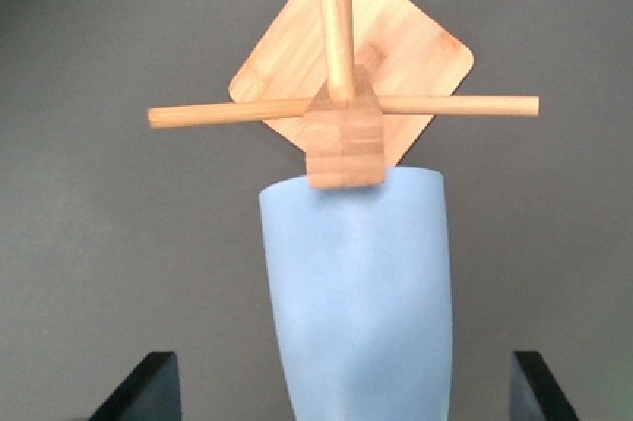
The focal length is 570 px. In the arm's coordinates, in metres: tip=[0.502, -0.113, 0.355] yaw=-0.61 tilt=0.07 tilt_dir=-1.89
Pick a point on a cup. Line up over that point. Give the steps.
Cup: pixel (358, 315)
Spot straight below the gripper: (337, 318)
Error right in the image ≈ 0.007 m
Error up in the image ≈ 0.002 m
Image right, in the arm's axes = (cos(yaw), sin(yaw)) = (cos(-0.61), sin(-0.61)) = (0.820, -0.573)
Image up, in the arm's axes = (-sin(yaw), cos(yaw)) = (0.573, 0.820)
Move = error right × image right + error up × image up = 0.007 × (0.820, -0.573) + 0.002 × (0.573, 0.820) = (0.007, -0.002) m
New position = tip + move = (0.502, -0.113) + (0.007, -0.002) = (0.509, -0.115) m
Length of the move = √(0.007² + (-0.002)²) = 0.007 m
Lined up before the move (within 0.02 m)? 0.007 < 0.02, so yes
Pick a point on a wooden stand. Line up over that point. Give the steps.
Wooden stand: pixel (395, 38)
Spot straight below the gripper: (337, 318)
Error right in the image ≈ 0.044 m
Error up in the image ≈ 0.114 m
Image right, in the arm's axes = (cos(yaw), sin(yaw)) = (cos(-0.61), sin(-0.61)) = (0.820, -0.573)
Image up, in the arm's axes = (-sin(yaw), cos(yaw)) = (0.573, 0.820)
Move = error right × image right + error up × image up = 0.044 × (0.820, -0.573) + 0.114 × (0.573, 0.820) = (0.101, 0.068) m
New position = tip + move = (0.502, -0.113) + (0.101, 0.068) = (0.603, -0.045) m
Length of the move = √(0.101² + 0.068²) = 0.122 m
Lined up before the move (within 0.02 m)? 0.122 ≥ 0.02, so no
